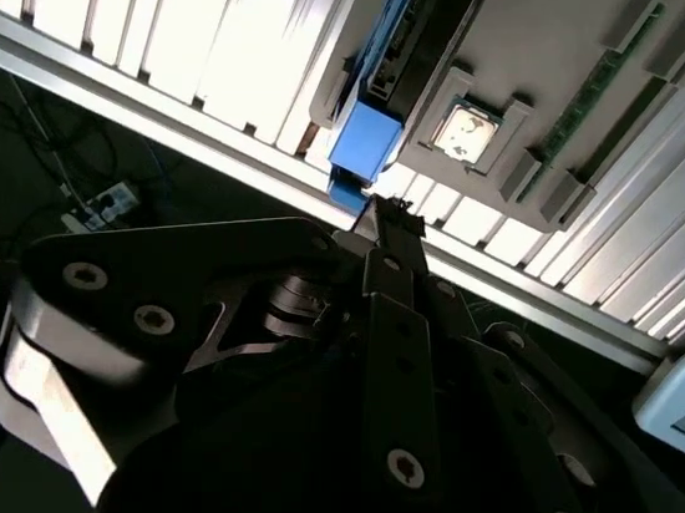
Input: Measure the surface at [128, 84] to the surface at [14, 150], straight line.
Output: Straight line: 112.8 cm.
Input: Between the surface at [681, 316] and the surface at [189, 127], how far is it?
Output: 43.1 cm or so.
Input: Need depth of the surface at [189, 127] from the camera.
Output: I'd estimate 36.0 cm.
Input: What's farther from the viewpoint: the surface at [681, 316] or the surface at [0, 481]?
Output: The more distant is the surface at [0, 481].
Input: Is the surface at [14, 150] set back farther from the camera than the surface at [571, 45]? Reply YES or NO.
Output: YES
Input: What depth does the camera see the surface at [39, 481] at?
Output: The surface at [39, 481] sits about 119.8 cm away.
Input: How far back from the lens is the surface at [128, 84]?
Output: Around 33.9 cm.
